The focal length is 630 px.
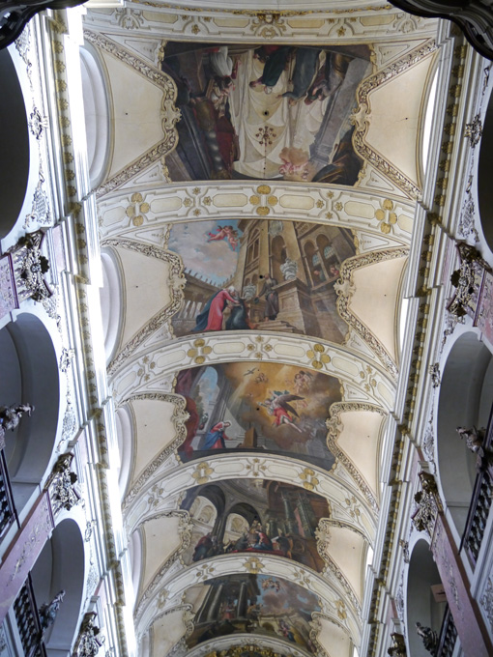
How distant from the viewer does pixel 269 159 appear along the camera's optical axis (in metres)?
13.8

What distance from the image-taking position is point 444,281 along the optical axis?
35.2ft

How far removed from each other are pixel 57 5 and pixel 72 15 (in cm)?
441

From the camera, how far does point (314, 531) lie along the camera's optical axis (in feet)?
67.4

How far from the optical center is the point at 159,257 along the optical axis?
49.6 ft

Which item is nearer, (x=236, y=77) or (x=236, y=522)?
(x=236, y=77)

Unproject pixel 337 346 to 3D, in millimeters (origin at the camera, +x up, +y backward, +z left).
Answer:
(-468, -16375, -2392)

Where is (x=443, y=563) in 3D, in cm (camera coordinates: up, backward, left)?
(-393, -1043, -328)

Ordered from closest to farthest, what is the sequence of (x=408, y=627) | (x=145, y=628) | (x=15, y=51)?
1. (x=15, y=51)
2. (x=408, y=627)
3. (x=145, y=628)

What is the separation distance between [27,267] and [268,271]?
7.60 meters

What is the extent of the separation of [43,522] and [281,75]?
371 inches

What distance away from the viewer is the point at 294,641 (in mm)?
24141

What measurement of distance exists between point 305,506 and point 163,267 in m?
9.69

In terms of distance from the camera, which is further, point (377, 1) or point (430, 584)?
point (430, 584)

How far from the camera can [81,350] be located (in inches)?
483

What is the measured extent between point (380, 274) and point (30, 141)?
28.3 ft

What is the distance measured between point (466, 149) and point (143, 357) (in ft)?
31.0

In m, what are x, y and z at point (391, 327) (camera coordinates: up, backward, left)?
(0.04, -15.21, -3.52)

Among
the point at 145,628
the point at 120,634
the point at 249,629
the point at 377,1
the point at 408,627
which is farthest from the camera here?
the point at 249,629

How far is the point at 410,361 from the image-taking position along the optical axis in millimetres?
12164

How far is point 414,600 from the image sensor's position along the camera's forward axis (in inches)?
501

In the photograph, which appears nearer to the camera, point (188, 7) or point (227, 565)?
point (188, 7)

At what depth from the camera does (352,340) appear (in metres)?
16.1
